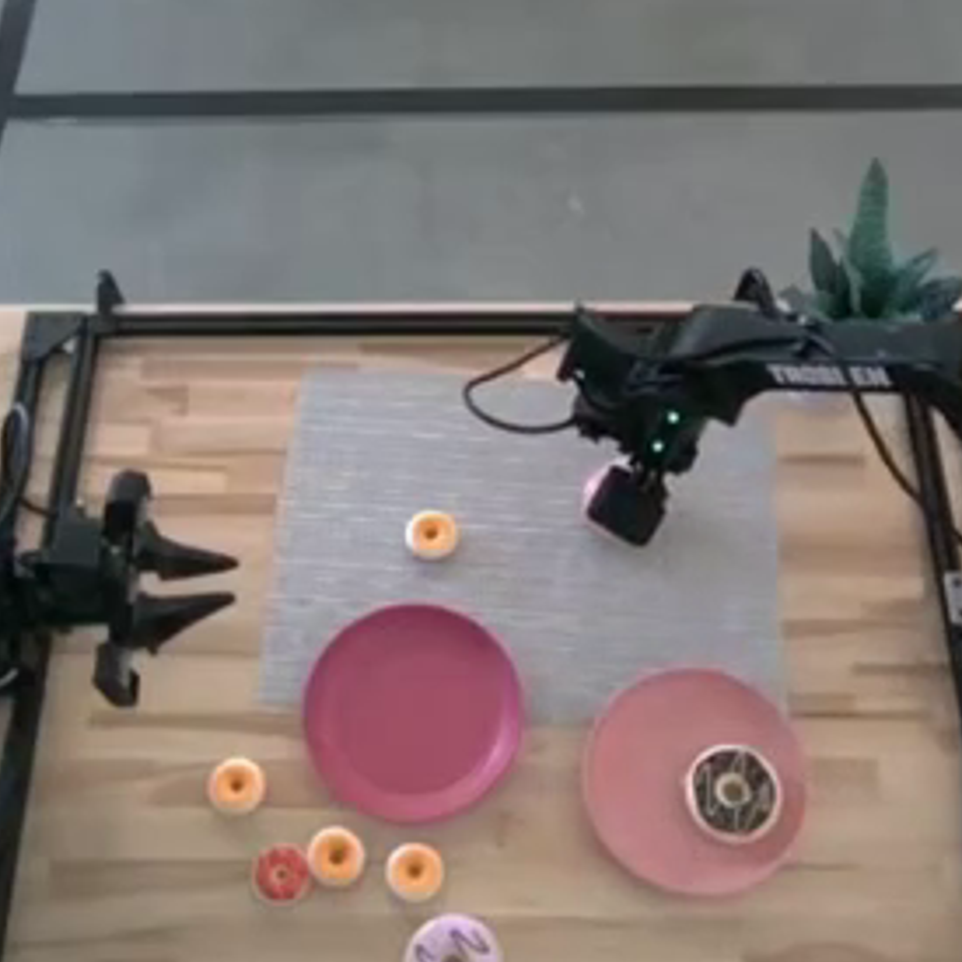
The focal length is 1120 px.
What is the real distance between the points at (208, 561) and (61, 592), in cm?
11.3
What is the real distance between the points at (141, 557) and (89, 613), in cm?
5.9
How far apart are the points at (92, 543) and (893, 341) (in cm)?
58.3
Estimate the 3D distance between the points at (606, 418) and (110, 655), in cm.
46.1
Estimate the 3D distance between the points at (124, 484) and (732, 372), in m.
0.487
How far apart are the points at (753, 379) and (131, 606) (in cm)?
50.2
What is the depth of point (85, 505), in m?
0.834
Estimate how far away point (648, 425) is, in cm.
95.6
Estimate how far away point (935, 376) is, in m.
0.716
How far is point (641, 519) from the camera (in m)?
0.982
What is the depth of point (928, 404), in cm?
74.0
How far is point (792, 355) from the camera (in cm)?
79.3
